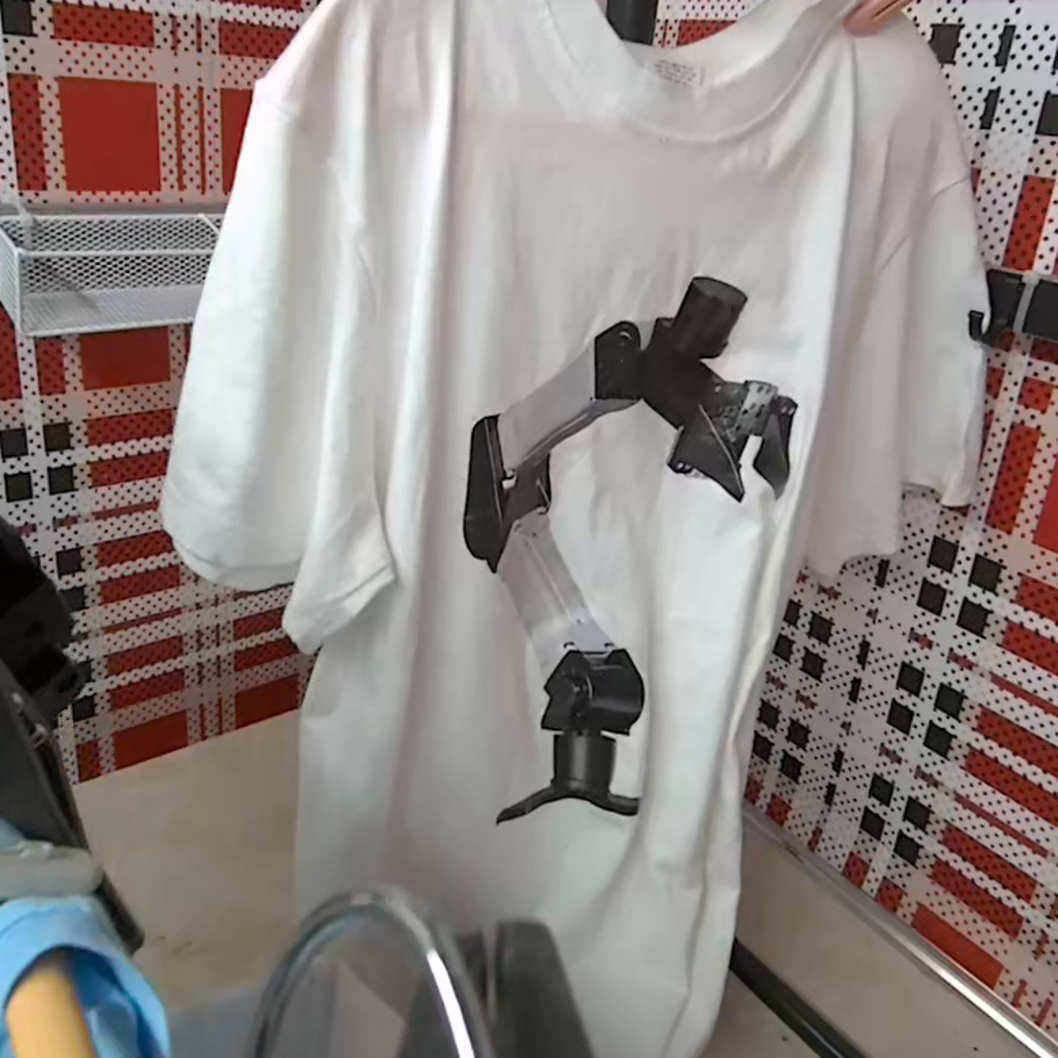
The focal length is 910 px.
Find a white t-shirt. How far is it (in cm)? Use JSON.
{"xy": [493, 171], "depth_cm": 41.9}
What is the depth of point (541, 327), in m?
0.459
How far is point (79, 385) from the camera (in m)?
0.706
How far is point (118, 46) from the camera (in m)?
0.641
